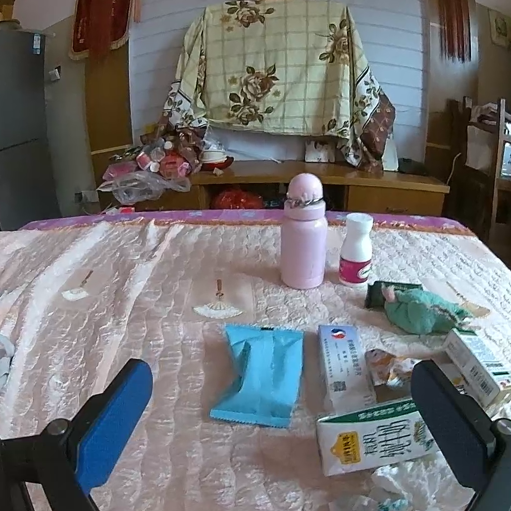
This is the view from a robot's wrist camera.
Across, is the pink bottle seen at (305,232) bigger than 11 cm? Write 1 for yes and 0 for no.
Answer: 0
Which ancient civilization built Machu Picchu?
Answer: The Inca
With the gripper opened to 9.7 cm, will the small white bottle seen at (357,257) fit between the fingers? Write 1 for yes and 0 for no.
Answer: 1
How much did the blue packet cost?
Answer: I can't tell the packet's price from the photo.
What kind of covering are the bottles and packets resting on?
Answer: A pale pink quilted cloth
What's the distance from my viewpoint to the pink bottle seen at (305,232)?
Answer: 41.4 cm
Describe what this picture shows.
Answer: Two dark gripper fingers with blue pads reach over a quilted pink cloth holding a pink bottle, a smaller white bottle, a blue packet and several boxes, with a cloth-draped object on a wooden cabinet behind.
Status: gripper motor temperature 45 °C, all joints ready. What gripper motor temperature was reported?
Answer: 45 °C
